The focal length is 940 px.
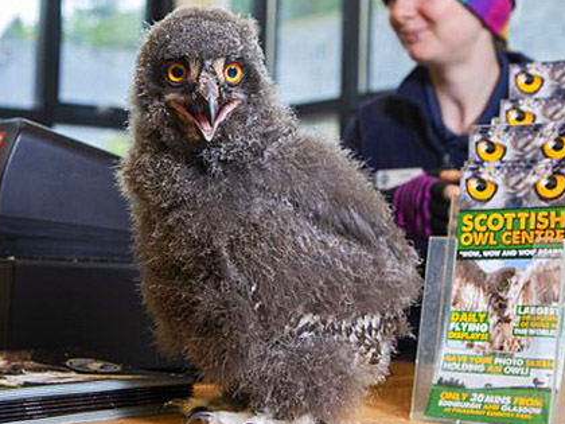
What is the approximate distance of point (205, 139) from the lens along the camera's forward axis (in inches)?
28.7

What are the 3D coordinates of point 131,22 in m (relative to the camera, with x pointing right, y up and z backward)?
(-0.99, 1.24, -6.08)

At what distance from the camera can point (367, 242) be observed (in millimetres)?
767

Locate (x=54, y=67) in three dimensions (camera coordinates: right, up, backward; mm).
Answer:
(-1388, 877, -5664)

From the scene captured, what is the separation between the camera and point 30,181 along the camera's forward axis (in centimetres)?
111

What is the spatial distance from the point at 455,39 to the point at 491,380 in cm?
86

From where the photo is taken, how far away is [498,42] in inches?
67.0

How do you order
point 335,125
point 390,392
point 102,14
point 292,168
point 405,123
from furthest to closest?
point 102,14, point 335,125, point 405,123, point 390,392, point 292,168

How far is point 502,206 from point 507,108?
0.14 metres

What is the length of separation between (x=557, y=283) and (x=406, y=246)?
5.1 inches

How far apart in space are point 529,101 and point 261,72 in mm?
323

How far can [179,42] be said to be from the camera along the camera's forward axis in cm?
74

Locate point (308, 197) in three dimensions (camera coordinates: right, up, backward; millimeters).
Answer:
(20, 12, -743)

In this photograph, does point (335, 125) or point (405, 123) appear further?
point (335, 125)

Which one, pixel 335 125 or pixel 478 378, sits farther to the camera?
pixel 335 125

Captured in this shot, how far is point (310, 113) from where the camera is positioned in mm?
5107

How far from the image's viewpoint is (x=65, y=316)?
3.55 feet

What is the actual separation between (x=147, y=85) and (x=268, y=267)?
18 centimetres

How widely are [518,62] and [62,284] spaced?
3.22 feet

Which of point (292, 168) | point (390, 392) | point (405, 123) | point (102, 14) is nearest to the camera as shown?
point (292, 168)

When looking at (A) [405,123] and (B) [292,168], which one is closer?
(B) [292,168]

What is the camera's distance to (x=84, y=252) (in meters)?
1.15

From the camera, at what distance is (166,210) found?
75 cm
